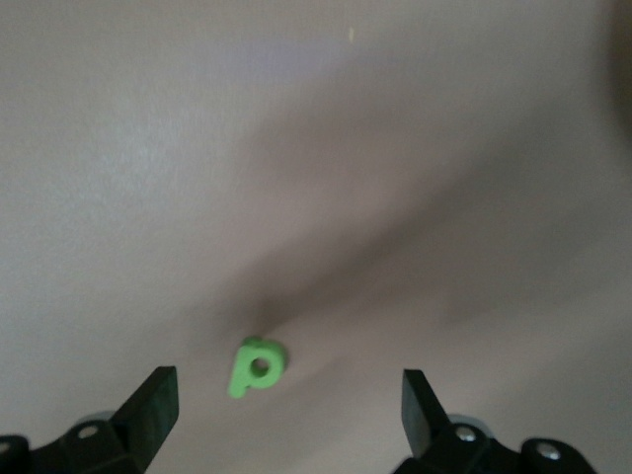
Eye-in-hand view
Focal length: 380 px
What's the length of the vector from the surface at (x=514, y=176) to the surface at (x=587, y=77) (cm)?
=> 5.1
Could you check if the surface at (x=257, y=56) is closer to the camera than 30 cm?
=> Yep.
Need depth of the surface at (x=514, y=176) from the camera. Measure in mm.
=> 180
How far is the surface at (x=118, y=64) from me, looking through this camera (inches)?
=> 6.4
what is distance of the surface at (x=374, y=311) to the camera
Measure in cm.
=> 19.7
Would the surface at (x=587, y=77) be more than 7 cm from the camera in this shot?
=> Yep.
